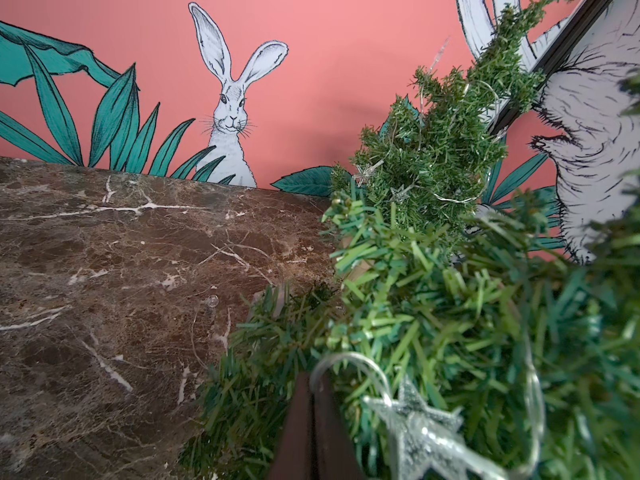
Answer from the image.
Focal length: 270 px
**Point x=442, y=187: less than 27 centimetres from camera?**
nope

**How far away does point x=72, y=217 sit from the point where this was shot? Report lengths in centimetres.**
41 centimetres

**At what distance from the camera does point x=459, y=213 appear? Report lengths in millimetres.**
392 millimetres

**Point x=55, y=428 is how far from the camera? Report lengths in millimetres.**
262 millimetres

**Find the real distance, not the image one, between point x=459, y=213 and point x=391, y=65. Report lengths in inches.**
14 inches

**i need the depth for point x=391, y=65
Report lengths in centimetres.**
56 centimetres

